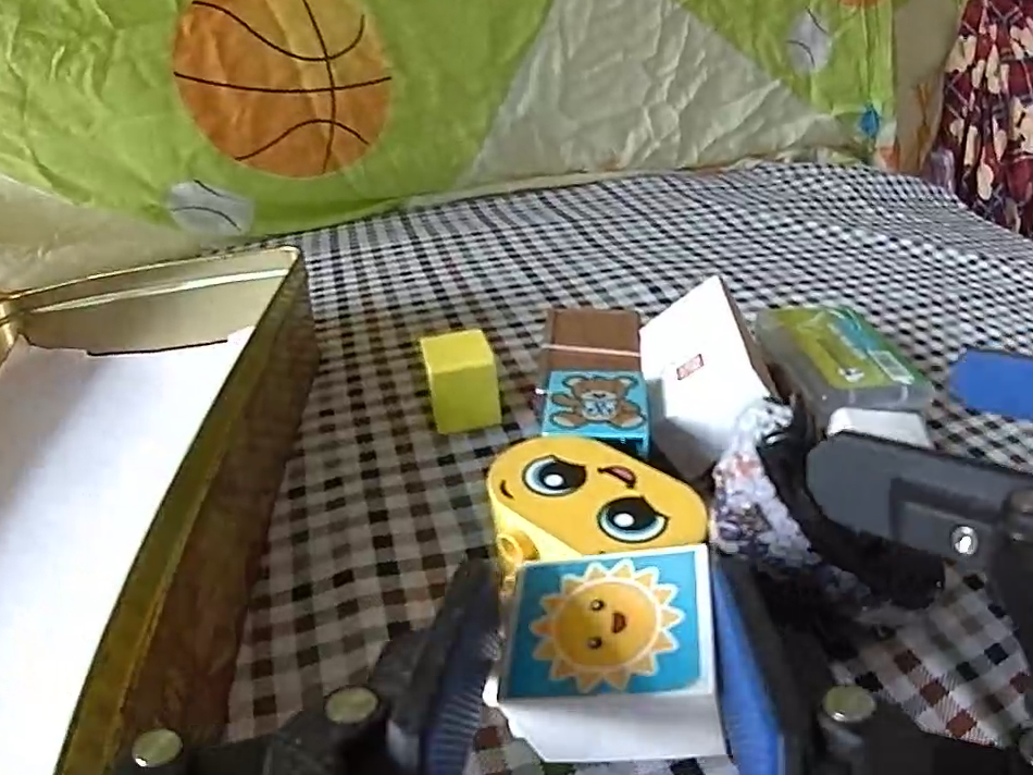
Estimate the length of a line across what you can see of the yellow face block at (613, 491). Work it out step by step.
Actual size ~ 4.9 cm
Edges: (491, 510), (680, 481)
Size in pixels = sqrt((680 - 491)**2 + (510 - 481)**2) = 191 px
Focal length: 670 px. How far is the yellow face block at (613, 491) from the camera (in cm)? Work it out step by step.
Depth = focal length * actual size / size in pixels = 670 * 4.9 / 191 = 17.2 cm
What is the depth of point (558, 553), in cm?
15.6
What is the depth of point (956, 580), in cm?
18.2
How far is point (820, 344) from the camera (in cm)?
25.9
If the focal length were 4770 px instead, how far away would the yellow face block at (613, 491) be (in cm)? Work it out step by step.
Depth = focal length * actual size / size in pixels = 4770 * 4.9 / 191 = 122.4 cm
